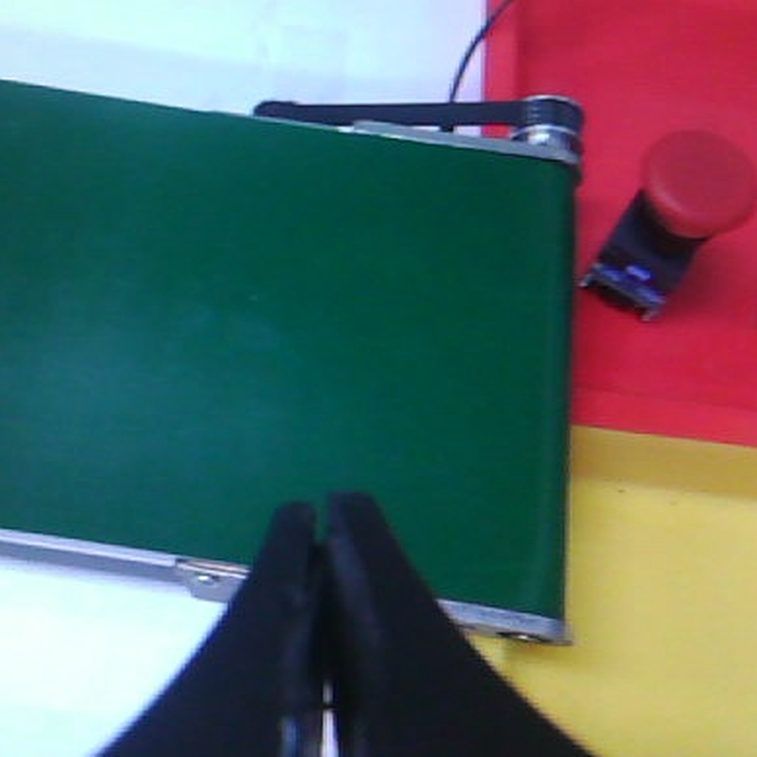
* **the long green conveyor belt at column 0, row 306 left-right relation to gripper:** Left
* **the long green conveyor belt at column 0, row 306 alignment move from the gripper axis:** Left 4.0 inches / down 1.2 inches
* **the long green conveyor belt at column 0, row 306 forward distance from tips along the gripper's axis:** 7.0 inches
